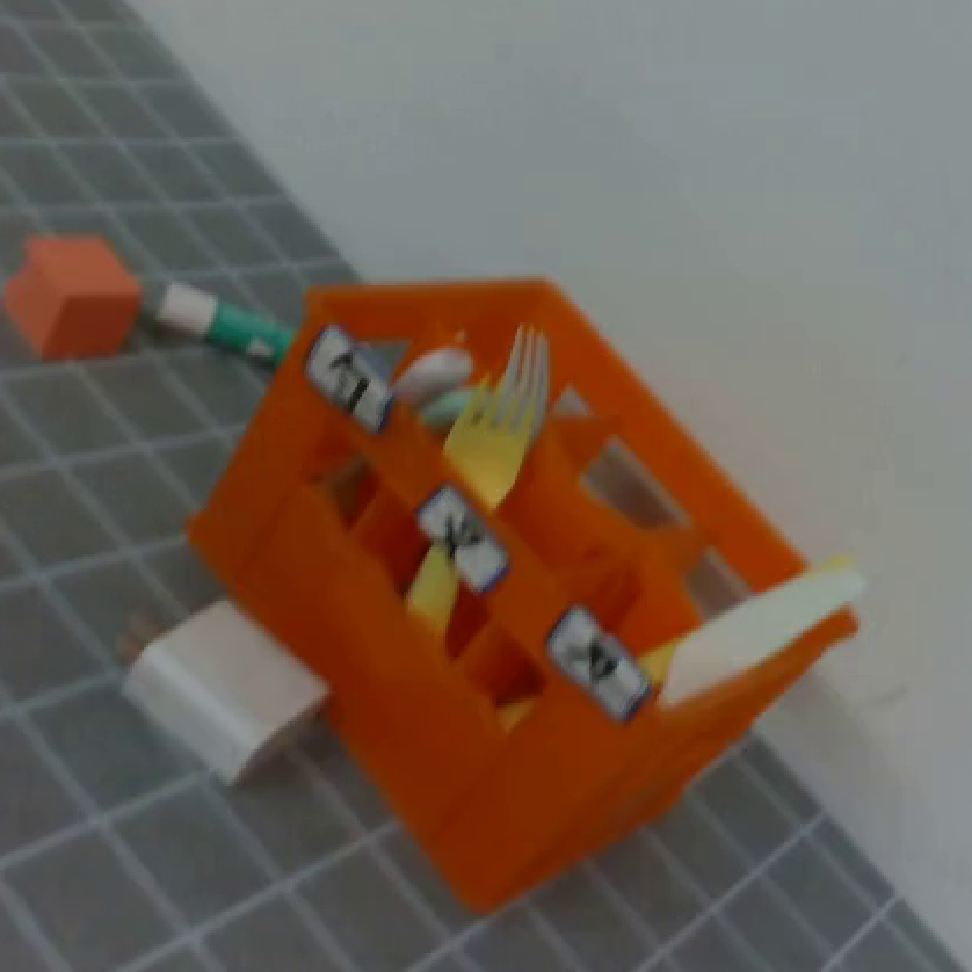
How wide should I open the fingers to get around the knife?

Roughly 2.0 centimetres.

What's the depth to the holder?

Looks like 46.4 centimetres.

